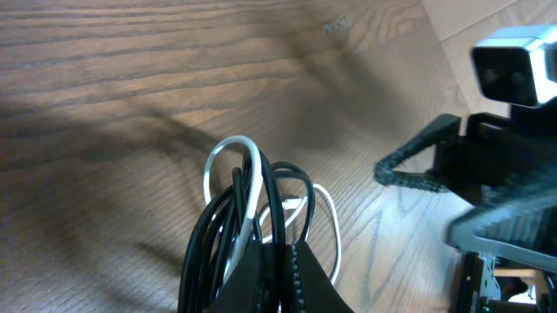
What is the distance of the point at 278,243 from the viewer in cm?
9.4

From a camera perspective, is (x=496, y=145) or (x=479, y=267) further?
(x=479, y=267)

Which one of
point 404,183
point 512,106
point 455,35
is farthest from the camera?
point 455,35

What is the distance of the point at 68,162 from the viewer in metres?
0.148

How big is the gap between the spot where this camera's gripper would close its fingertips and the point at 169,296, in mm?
104

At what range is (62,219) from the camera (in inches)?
5.51

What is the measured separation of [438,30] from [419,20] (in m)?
0.121

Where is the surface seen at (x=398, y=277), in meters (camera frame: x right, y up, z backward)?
(0.138, -0.142, -0.330)

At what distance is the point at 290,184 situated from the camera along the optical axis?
0.827 ft

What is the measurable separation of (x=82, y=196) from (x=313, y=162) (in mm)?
193

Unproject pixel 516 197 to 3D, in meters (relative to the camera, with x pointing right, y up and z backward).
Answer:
(0.121, -0.021, -0.144)

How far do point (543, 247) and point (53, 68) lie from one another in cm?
28.6

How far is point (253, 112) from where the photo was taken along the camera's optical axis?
0.245m

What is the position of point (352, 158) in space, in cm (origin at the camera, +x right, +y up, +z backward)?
(8.3, -0.2, -33.0)

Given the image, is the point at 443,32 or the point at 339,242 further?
the point at 443,32

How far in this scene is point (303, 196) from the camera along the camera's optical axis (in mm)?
259

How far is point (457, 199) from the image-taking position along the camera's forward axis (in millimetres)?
536

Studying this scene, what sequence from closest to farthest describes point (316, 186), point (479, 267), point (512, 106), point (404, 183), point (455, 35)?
point (512, 106) → point (404, 183) → point (316, 186) → point (479, 267) → point (455, 35)

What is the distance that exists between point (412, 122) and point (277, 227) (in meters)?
0.455

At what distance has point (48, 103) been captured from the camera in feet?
0.486

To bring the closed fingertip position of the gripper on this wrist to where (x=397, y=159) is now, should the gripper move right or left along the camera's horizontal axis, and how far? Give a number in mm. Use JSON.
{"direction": "right", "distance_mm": 91}

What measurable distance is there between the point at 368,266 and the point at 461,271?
26.6cm

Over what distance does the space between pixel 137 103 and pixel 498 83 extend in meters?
0.229

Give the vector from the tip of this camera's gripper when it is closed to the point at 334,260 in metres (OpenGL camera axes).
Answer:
(0.052, -0.064, -0.170)

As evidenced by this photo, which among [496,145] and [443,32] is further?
[443,32]

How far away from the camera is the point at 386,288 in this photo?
30.9cm

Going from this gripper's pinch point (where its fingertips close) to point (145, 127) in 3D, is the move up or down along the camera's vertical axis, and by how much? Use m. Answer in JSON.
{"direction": "up", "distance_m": 0.053}
